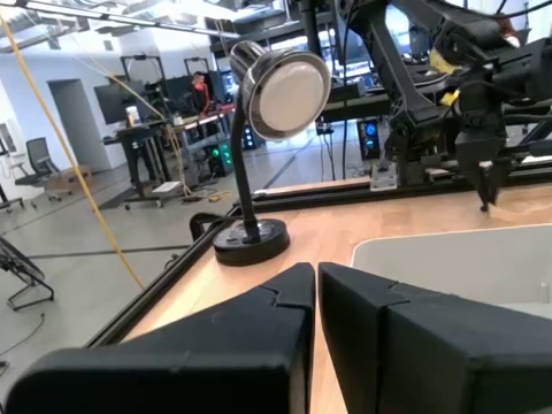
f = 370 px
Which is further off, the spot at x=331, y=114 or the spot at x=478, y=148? The spot at x=331, y=114
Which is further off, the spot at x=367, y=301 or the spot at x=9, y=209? The spot at x=9, y=209
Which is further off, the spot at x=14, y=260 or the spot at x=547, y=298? The spot at x=14, y=260
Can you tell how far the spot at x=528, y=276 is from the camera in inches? About 13.8 inches
